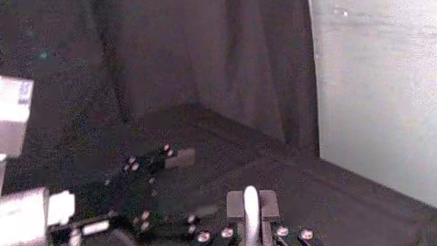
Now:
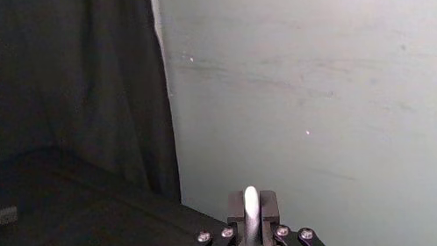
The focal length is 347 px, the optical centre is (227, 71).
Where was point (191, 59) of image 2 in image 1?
[345, 13]
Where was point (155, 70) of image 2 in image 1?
[302, 27]
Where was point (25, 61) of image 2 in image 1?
[173, 15]
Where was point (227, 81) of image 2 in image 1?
[392, 38]
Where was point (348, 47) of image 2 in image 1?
out of view
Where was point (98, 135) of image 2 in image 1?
[239, 96]
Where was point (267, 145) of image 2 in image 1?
out of view
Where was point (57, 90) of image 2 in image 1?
[202, 47]
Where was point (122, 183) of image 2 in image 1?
[277, 143]
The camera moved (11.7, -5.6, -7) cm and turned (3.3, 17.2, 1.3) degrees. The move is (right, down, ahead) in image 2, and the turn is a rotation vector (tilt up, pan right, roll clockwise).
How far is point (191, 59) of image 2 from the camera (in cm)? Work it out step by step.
Same point in image 1: (345, 13)
Lens distortion: small
Without the rotation = (345, 13) rotated by (-3.3, -17.2, -1.3) degrees = (235, 35)
Shift in x = 235 - 191 = 44 px
Pixels from centre = 235 - 227 = 8 px
Depth = (focal length × move right - pixels from centre × move ahead) / shift = (347 × 11.7 - 8 × (-7)) / 44 = (4059.9 - (-56)) / 44 = 4115.9 / 44 = 93.5 cm
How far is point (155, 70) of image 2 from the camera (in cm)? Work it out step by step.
Same point in image 1: (302, 27)
Lens distortion: small
Without the rotation = (302, 27) rotated by (-3.3, -17.2, -1.3) degrees = (196, 47)
Shift in x = 196 - 155 = 41 px
Pixels from centre = 196 - 227 = -31 px
Depth = (focal length × move right - pixels from centre × move ahead) / shift = (347 × 11.7 - (-31) × (-7)) / 41 = (4059.9 - 217) / 41 = 3842.9 / 41 = 93.7 cm
